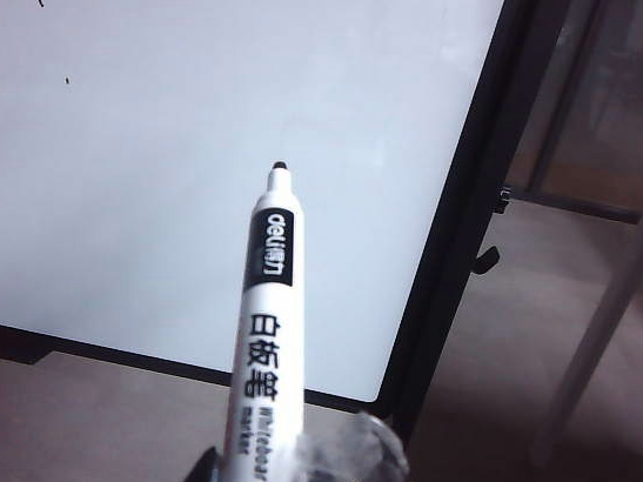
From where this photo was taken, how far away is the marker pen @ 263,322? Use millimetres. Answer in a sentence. Seen from the camera, the marker pen @ 263,322 lies at a depth of 108 mm.
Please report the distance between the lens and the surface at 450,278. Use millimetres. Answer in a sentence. The distance from the camera to the surface at 450,278 is 416 mm.
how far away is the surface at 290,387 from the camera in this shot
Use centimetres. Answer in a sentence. From the viewpoint of this photo, the surface at 290,387 is 10.0 cm away.
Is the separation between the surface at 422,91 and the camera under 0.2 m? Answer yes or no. No
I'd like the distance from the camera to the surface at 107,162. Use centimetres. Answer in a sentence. The camera is separated from the surface at 107,162 by 41.3 cm.
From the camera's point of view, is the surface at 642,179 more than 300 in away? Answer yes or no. No
